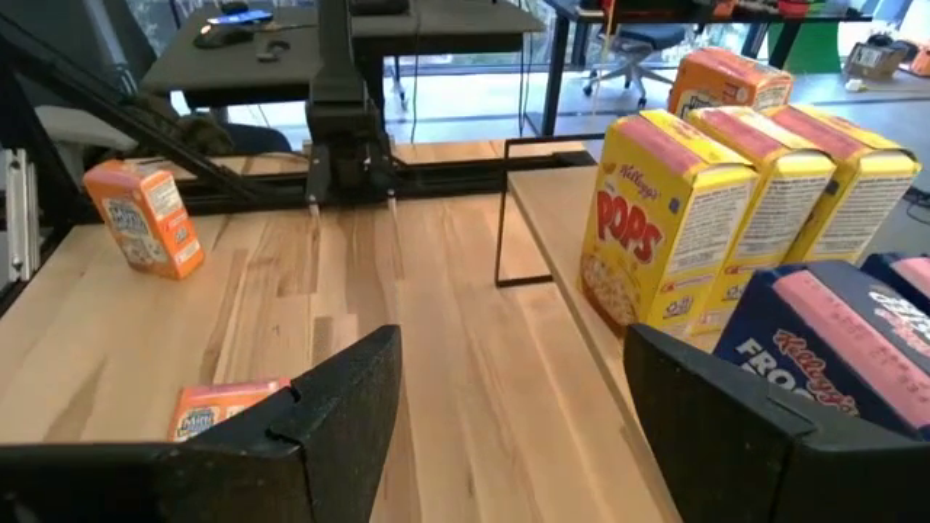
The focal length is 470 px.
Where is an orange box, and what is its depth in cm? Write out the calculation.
Pixel: (134, 191)
Endpoints: (117, 160), (180, 277)
Span in pixels = sqrt((180 - 117)^2 + (277 - 160)^2) = 133 px
Real span ≈ 13.8 cm
Depth = focal length * real span / span in pixels = 470 * 13.8 / 133 = 48.8 cm
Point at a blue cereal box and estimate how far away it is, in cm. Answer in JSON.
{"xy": [824, 333], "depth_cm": 14.0}
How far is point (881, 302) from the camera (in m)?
0.144
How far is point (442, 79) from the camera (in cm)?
336.1
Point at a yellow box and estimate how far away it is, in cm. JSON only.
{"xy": [795, 167], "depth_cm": 22.8}
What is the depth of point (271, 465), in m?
0.053
